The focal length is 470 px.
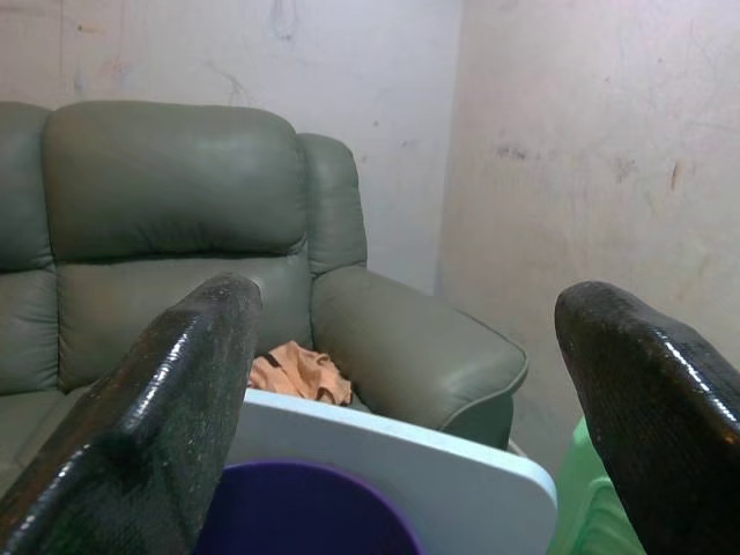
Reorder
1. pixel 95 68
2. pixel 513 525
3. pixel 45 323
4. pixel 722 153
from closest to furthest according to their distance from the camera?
pixel 513 525, pixel 722 153, pixel 45 323, pixel 95 68

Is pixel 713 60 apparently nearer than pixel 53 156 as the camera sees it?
Yes

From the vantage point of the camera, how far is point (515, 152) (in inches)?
46.77

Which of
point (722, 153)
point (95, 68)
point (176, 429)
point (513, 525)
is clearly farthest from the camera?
point (95, 68)

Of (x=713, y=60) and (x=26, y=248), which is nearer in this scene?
(x=713, y=60)

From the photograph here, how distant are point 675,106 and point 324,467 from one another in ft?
2.722

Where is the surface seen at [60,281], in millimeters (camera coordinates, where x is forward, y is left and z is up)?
(950, 627, -23)

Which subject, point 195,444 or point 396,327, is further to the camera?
point 396,327

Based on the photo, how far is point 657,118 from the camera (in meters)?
0.841

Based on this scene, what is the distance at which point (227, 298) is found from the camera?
8.3cm

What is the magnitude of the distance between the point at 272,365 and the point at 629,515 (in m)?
0.904

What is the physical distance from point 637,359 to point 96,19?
4.561 ft

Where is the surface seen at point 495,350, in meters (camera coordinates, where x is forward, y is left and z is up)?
(0.806, -0.219, -0.139)

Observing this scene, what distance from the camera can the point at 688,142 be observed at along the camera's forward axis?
793mm

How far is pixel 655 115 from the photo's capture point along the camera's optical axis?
843 mm

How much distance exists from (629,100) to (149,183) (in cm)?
96.1

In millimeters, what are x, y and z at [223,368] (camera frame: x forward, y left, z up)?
(78, 24, -16)

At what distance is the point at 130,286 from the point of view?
3.152 feet

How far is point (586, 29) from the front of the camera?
38.12 inches

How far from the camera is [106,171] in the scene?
93.9 cm

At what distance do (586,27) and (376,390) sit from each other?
855 mm

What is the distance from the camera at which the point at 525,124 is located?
1149mm

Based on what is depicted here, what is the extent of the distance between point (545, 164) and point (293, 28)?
29.63 inches
